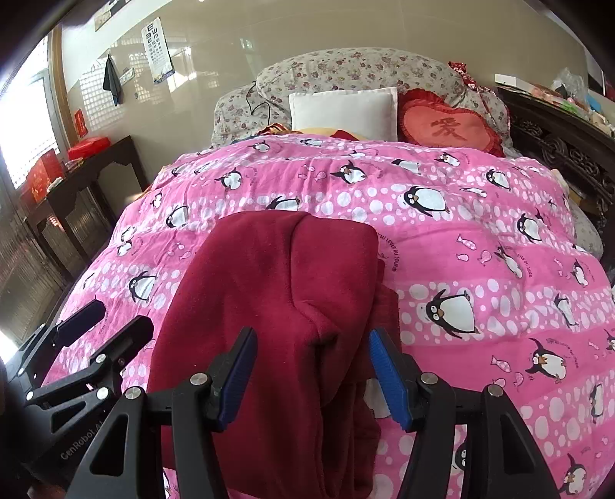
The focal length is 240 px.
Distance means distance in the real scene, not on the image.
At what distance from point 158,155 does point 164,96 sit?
459 mm

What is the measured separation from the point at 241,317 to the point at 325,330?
0.248ft

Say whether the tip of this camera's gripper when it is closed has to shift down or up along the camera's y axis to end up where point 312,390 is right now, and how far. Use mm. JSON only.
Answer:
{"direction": "down", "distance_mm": 26}

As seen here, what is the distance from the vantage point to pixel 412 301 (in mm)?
210

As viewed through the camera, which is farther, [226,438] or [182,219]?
[182,219]

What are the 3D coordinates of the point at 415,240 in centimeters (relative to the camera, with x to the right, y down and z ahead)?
(11.6, -3.3, 24.1)

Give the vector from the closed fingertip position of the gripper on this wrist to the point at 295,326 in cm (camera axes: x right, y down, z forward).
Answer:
(-1.0, -0.3, 0.8)

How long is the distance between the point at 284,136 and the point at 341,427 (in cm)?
59.5

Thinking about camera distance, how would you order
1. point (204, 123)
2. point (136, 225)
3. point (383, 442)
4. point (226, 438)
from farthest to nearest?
point (204, 123) > point (136, 225) > point (383, 442) > point (226, 438)

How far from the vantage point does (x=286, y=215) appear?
23.6 cm

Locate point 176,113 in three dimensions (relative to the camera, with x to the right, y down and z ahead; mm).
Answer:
(-849, -1003, 1080)

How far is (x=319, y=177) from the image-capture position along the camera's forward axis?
322 millimetres

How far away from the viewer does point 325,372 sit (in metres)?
0.119

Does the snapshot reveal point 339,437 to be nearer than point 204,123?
Yes

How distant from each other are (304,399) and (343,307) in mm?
62

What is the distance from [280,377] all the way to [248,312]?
67mm

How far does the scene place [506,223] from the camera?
9.64 inches

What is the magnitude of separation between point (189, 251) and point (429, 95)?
977 millimetres

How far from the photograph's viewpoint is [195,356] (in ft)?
0.496

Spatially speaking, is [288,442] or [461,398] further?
[288,442]

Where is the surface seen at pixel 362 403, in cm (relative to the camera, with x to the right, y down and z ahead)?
(3.7, 9.3, 14.5)

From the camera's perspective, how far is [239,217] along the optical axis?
24.3cm

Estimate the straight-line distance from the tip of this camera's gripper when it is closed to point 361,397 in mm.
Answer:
66

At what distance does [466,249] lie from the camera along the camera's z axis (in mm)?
216

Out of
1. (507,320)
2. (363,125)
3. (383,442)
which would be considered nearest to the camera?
(383,442)

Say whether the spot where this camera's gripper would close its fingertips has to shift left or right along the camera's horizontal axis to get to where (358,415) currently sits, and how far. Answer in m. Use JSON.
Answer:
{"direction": "right", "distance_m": 0.030}

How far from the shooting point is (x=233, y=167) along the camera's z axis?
0.372 metres
